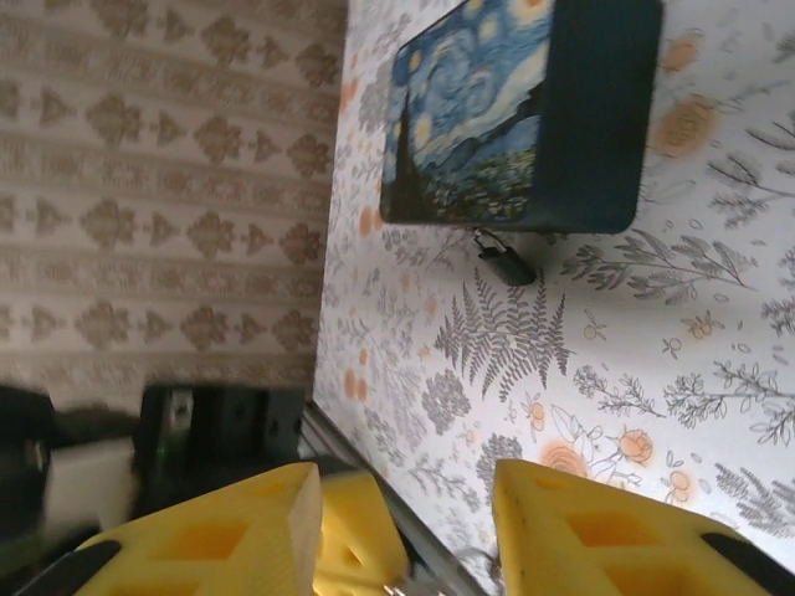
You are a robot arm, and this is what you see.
The camera is separated from the starry-night box seen at (522, 112) by twenty-three centimetres.
The lateral move that lines the hand up with the tiny dark padlock seen at (503, 261) is seven centimetres right.
Relative to the gripper, the starry-night box seen at (522, 112) is on the right.
The estimated depth of the tiny dark padlock seen at (503, 261) from the camera is thirty-one centimetres.
